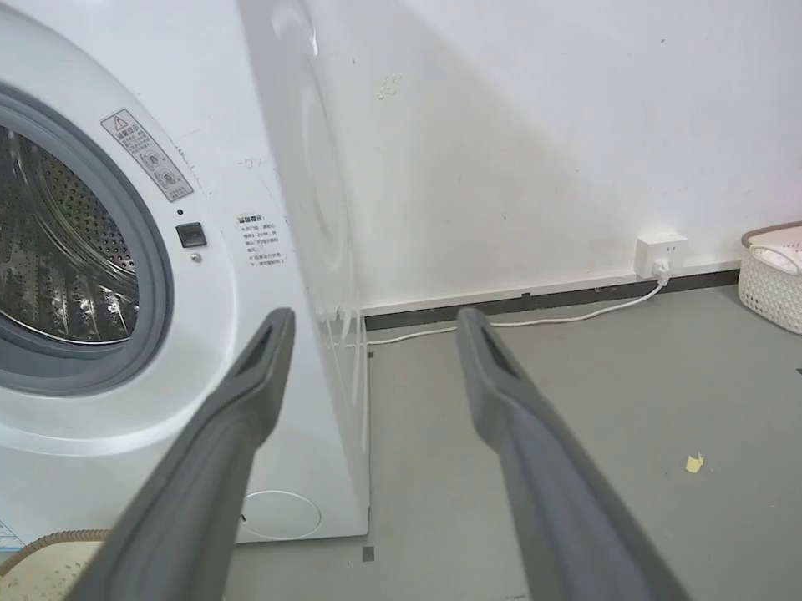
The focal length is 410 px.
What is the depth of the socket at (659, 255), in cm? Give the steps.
True span ≈ 11.3 cm
Edge pixels: (635, 255), (688, 255)
Apparent span = 688 − 635 = 53 px
Depth = focal length × true span ÷ apparent span = 410 × 11.3 ÷ 53 = 87.4 cm
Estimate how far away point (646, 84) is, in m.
0.757
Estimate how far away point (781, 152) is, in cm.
80.7
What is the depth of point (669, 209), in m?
0.873
